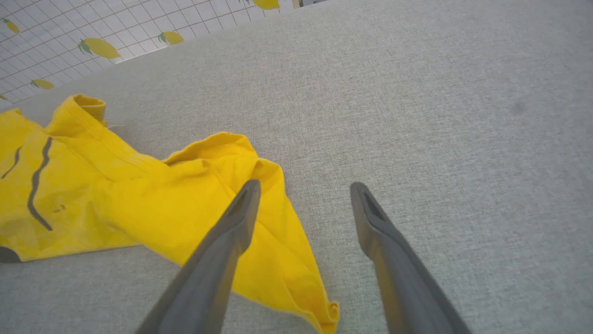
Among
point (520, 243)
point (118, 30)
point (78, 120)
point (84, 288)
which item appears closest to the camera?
point (520, 243)

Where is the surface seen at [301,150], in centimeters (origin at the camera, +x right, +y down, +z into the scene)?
(0.4, -1.1, 16.9)

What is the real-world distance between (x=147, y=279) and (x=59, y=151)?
4.70 inches

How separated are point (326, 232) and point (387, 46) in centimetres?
17.9

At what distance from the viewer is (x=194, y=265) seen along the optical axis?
66 millimetres

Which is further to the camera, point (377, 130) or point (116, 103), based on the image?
point (116, 103)

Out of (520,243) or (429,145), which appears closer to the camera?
(520,243)

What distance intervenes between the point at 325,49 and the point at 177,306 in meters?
0.23

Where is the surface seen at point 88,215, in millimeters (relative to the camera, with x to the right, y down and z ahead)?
(-148, 36, 158)

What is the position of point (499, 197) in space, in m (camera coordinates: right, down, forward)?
(0.120, 0.019, 0.132)

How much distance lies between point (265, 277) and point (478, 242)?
11.7cm

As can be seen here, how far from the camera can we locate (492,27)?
0.20 metres

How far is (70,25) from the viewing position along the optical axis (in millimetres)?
684

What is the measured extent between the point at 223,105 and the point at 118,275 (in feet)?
0.50

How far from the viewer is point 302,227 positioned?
143 mm

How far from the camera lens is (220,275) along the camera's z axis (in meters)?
0.07

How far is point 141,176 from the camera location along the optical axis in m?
0.16

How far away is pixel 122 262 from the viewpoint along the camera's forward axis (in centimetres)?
15.4

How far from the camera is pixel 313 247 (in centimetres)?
13.5

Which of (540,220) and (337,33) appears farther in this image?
(337,33)

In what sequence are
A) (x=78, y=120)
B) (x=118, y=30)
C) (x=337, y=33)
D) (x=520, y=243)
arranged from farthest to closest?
(x=118, y=30) → (x=337, y=33) → (x=78, y=120) → (x=520, y=243)

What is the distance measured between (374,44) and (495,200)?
16.3 centimetres

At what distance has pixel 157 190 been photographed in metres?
0.15
